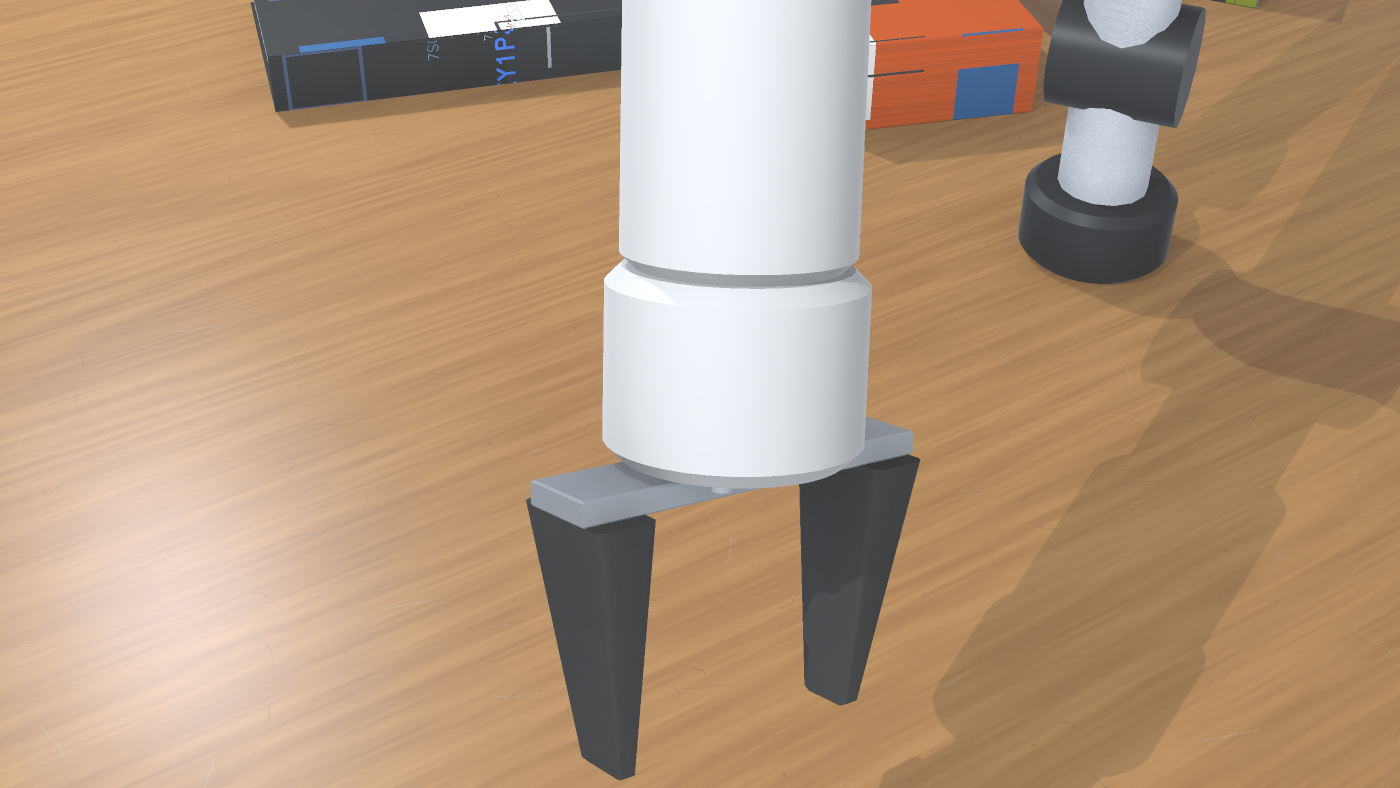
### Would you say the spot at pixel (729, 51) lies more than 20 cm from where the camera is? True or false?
true

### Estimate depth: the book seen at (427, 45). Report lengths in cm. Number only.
94.3

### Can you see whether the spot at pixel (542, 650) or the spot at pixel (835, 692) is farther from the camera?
spot at pixel (542, 650)

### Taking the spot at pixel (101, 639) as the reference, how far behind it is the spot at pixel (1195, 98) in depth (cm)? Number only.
33.4

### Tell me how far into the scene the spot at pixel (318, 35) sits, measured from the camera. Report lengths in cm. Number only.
94.3

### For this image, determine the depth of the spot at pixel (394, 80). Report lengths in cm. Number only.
95.0

